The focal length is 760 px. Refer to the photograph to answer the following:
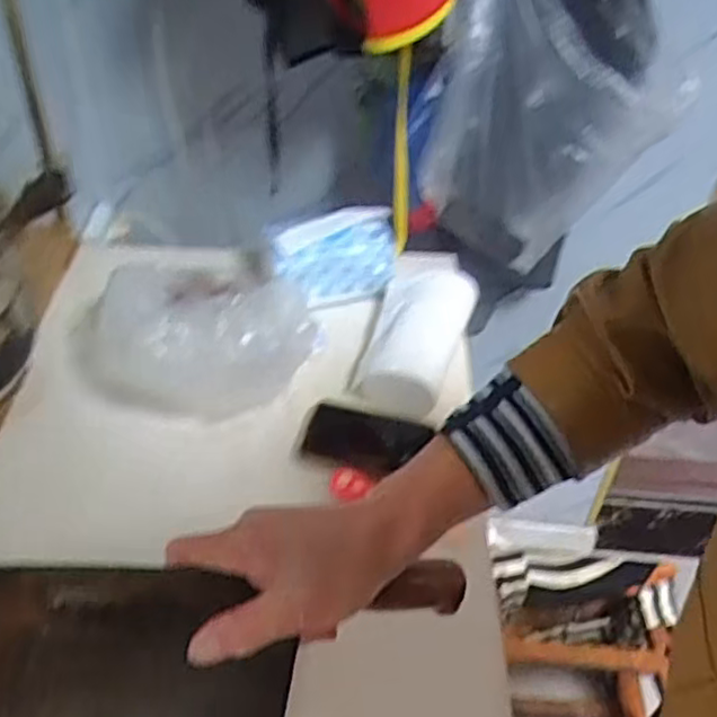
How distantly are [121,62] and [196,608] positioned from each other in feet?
2.35

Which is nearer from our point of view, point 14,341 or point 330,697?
point 330,697

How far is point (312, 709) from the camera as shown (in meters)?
0.58

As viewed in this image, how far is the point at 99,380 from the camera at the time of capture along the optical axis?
0.75m

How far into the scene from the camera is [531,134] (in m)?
0.87

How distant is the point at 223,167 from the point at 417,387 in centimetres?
54.3

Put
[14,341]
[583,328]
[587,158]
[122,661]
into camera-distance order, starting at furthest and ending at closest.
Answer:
[587,158] → [14,341] → [583,328] → [122,661]

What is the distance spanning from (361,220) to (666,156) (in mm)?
449

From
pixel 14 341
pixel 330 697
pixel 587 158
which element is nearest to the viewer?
pixel 330 697

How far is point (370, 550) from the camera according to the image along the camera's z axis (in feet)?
1.31

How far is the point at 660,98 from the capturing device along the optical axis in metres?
0.82

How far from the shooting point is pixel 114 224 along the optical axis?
3.336 feet

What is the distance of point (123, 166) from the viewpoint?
1128 mm

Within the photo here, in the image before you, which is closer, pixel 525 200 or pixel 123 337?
pixel 123 337

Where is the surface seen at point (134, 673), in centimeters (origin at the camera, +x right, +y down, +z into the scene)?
(-10.9, 15.3, 37.1)

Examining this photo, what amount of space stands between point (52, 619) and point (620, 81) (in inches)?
28.80

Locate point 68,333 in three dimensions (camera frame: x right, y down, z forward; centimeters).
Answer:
(-28.9, -2.5, 75.9)

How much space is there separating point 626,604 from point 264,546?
31.30 inches

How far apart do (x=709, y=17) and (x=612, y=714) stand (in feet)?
2.96

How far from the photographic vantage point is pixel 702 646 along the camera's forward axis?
1.070 feet

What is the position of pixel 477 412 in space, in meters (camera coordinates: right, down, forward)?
(0.066, 0.030, 0.421)

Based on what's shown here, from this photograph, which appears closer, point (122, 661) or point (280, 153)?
point (122, 661)

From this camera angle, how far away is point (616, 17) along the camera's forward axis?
0.81 m
